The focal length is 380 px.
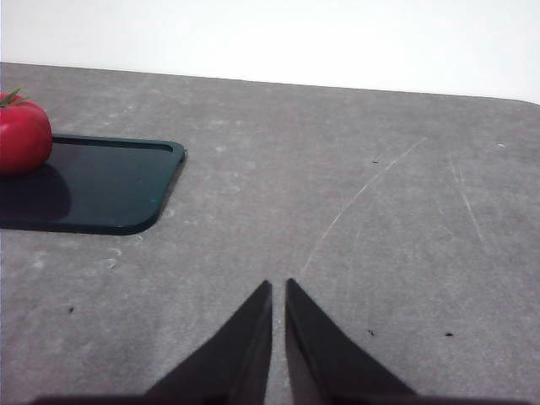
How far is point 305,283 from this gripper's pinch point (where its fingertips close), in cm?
16.5

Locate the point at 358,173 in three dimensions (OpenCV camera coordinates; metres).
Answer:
(0.093, -0.032, 0.432)

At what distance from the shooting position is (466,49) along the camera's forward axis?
660 mm

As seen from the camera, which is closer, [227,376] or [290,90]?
[227,376]

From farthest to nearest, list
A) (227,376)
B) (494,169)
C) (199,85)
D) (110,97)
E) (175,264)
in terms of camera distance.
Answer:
(199,85), (110,97), (494,169), (175,264), (227,376)

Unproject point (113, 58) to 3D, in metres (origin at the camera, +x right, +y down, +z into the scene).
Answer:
(-0.286, -0.251, 0.671)

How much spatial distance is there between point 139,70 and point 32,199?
16.40 inches

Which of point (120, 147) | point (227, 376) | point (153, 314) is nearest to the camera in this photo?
point (227, 376)

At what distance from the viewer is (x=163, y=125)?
499 millimetres

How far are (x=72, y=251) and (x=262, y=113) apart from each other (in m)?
0.34

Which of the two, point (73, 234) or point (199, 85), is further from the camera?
point (199, 85)

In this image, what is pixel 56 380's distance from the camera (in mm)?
208

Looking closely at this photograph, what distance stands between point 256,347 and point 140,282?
0.21 meters

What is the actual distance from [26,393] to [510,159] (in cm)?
55.0

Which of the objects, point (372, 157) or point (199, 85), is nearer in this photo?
point (372, 157)

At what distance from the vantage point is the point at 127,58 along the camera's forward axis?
671mm

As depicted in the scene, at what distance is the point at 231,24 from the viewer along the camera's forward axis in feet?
2.11

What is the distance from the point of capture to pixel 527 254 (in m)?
0.33

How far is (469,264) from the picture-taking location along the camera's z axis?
0.32 m

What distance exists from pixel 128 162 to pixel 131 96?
21.7 centimetres

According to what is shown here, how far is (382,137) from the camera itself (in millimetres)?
524

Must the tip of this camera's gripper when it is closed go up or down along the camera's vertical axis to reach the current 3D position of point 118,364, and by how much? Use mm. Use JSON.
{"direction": "down", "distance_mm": 64}

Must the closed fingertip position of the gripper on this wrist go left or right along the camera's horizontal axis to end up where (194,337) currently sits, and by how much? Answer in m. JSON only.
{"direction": "left", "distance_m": 0.052}

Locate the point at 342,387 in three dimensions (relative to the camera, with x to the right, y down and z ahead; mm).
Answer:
(12, 33, 68)

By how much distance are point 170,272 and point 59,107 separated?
368mm

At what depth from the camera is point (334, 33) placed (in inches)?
25.52

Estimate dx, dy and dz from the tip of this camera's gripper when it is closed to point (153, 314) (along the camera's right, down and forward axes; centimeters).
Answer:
(-8.1, 4.4, 12.7)
